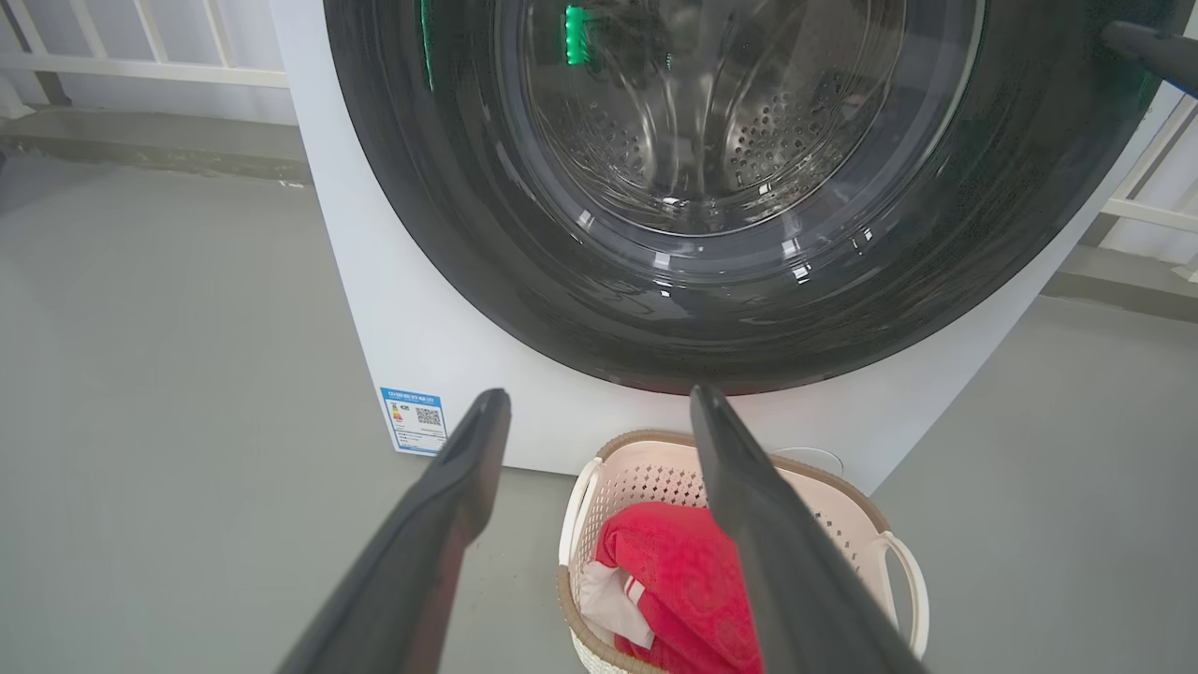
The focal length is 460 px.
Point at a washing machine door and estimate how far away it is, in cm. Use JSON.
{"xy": [468, 234], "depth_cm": 34.1}
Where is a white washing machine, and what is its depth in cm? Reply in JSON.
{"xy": [449, 357], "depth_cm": 46.2}
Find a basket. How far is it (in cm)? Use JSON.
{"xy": [862, 511], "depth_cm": 42.7}
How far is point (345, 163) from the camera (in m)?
0.348
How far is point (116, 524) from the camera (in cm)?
46.6
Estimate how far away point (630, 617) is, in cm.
39.7
